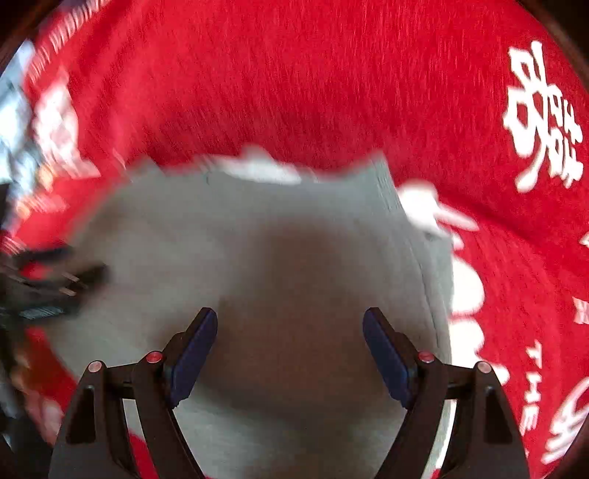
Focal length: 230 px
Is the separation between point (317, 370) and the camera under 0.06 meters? no
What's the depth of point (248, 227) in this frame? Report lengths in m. 0.211 meters from the camera.
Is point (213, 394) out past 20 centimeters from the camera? no
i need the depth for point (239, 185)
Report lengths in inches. About 9.8 inches from the camera.
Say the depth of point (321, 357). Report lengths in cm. Approximately 13.9 centimeters.
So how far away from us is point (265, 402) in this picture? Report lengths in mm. Roughly 122 millimeters from the viewpoint.
